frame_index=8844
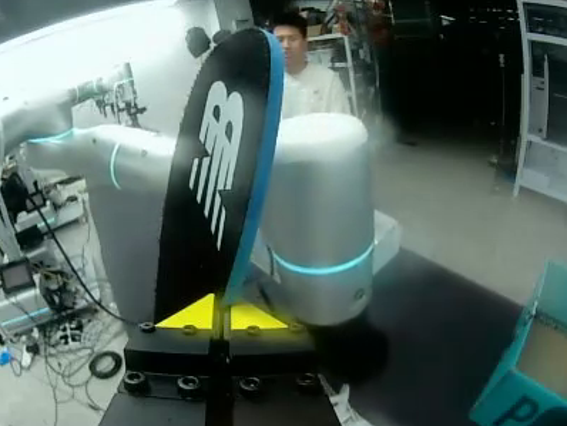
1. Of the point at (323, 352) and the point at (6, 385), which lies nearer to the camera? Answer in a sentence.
That would be the point at (323, 352).
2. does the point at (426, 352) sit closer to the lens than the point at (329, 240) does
no
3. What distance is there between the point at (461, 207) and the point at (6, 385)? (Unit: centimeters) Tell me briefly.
353.0 centimetres
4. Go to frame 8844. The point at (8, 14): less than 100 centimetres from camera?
no
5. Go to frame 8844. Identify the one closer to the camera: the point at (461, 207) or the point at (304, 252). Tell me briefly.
The point at (304, 252).
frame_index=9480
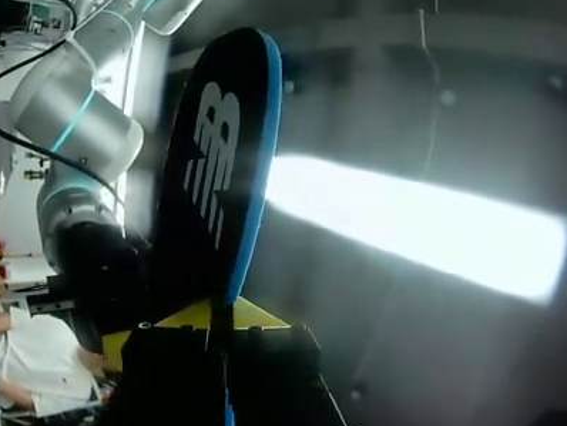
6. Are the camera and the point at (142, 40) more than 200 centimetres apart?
yes
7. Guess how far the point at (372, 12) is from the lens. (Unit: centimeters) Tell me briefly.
204.7 centimetres, roughly.
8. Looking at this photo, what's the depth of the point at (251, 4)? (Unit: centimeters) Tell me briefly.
About 307.3 centimetres.
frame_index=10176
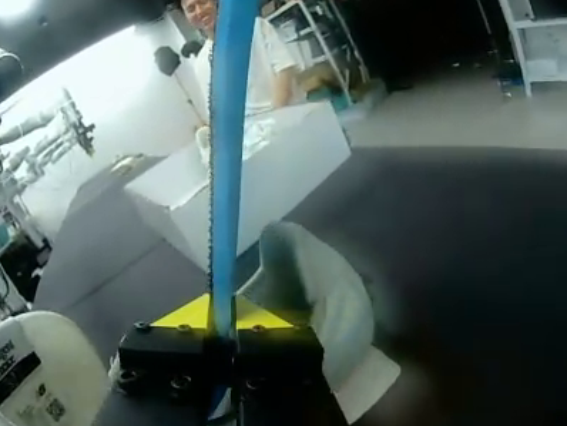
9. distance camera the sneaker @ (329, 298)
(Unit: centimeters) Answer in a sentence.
The camera is 15.0 centimetres from the sneaker @ (329, 298).
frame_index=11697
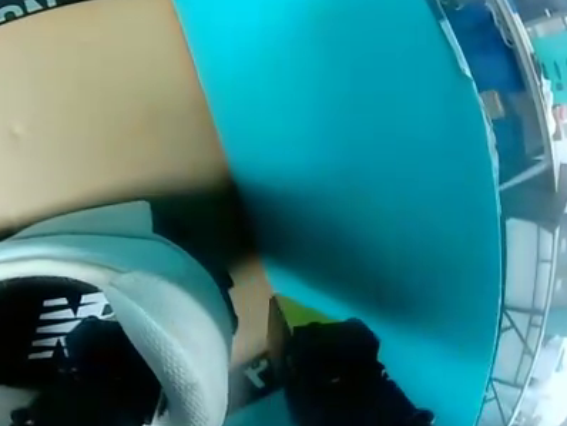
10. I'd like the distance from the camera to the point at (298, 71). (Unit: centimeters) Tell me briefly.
About 9.8 centimetres from the camera.
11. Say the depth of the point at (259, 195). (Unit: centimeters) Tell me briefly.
Approximately 16.1 centimetres.
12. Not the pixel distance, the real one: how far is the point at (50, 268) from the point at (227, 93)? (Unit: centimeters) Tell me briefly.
Looks like 12.0 centimetres.
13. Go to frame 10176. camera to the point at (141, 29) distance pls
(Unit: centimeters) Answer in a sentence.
That's 379.3 centimetres.
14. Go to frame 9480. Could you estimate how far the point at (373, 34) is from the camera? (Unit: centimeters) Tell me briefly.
About 194.6 centimetres.
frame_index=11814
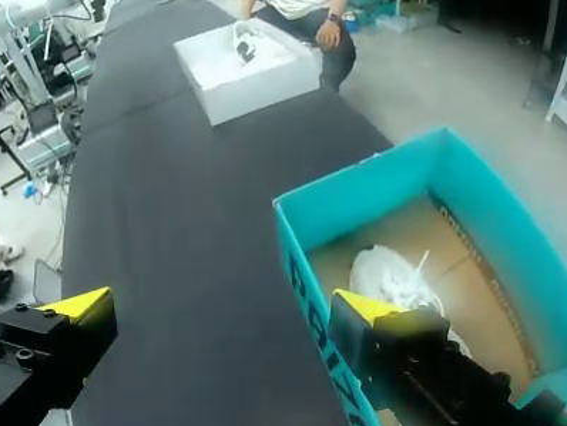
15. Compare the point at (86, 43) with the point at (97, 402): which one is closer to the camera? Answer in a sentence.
That would be the point at (97, 402).
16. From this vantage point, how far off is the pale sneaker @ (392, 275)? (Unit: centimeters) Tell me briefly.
34.1 centimetres or so.
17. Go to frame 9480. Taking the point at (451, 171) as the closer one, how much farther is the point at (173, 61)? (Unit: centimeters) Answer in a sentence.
That's about 218.9 centimetres.
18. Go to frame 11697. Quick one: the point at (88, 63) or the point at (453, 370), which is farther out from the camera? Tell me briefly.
The point at (88, 63).
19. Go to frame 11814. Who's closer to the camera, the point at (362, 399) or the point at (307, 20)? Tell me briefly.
Going with the point at (362, 399).
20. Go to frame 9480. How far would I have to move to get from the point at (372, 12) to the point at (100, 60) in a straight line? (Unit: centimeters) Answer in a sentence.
It comes to 249.8 centimetres.
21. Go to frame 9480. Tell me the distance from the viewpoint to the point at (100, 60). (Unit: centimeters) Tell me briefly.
Roughly 30.0 centimetres.
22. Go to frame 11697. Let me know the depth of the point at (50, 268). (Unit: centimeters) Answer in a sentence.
The point at (50, 268) sits about 6.3 centimetres away.
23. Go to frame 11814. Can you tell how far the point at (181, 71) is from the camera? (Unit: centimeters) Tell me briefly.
85.9 centimetres.
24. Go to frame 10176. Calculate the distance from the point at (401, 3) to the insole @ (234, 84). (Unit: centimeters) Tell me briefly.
Roughly 452.1 centimetres.
